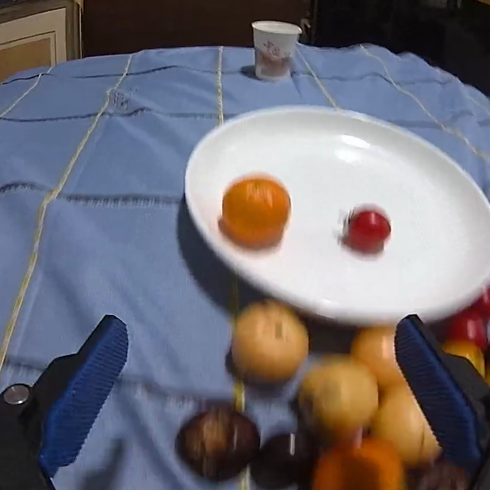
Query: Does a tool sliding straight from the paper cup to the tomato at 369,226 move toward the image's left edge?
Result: no
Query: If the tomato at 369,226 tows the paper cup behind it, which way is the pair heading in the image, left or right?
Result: right
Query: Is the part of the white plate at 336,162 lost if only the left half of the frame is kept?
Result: yes
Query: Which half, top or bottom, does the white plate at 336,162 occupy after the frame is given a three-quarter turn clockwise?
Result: top
